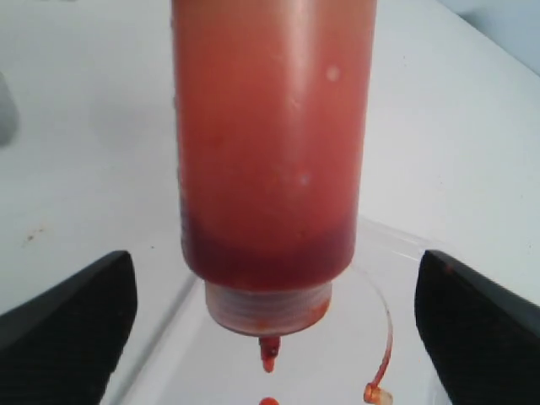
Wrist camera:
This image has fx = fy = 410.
The distance between the lens and the spot at (493, 164) is 40.5 centimetres.
From the lens, the spot at (393, 212) is about 36.7 centimetres away.
Looking at the spot at (153, 206) and the spot at (175, 378), the one further back is the spot at (153, 206).
The camera is separated from the spot at (494, 203) by 37.6 centimetres.
The spot at (143, 14) appears at a camera distance of 54.6 centimetres.
The depth of the spot at (86, 144) is 40.9 centimetres.
The distance of the spot at (175, 378) from the spot at (143, 14) is about 45.3 centimetres.
The spot at (86, 144) lies at a distance from the spot at (493, 164) of about 39.6 centimetres.
